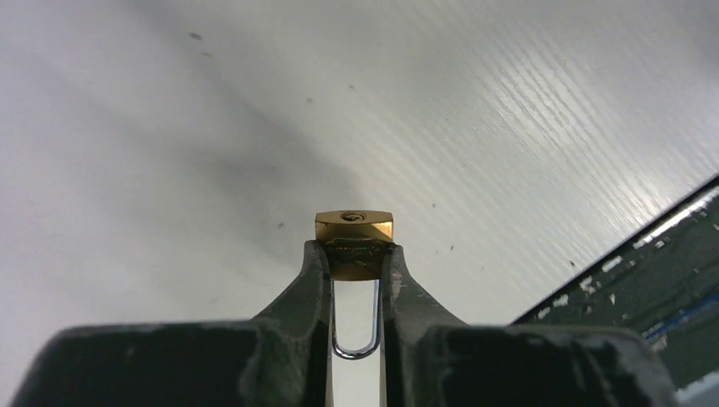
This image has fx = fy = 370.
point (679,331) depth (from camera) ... 215 mm
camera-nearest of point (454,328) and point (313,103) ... point (454,328)
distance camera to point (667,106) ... 167 mm
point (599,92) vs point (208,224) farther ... point (208,224)
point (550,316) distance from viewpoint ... 218 mm
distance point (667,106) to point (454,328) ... 194 mm
